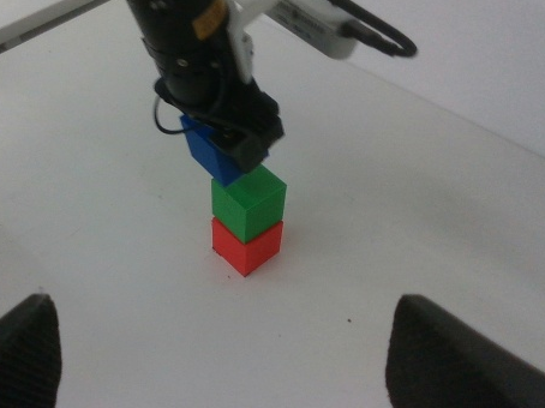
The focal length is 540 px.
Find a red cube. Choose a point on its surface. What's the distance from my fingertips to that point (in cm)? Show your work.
Where the fingertips would meet: pixel (224, 335), depth ≈ 11.9 cm
Red cube: pixel (246, 256), depth ≈ 52.4 cm
Forward = object depth - fingertip depth = 52.4 - 11.9 = 40.5 cm
Right of the fingertips ≈ 4.4 cm
Down from the fingertips ≈ 3.2 cm
Straight-line distance = √(forward² + right² + down²) = √(40.5² + 4.4² + 3.2²) = 40.9 cm
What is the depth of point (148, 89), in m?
0.747
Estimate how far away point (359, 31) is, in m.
0.357
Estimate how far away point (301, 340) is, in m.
0.503
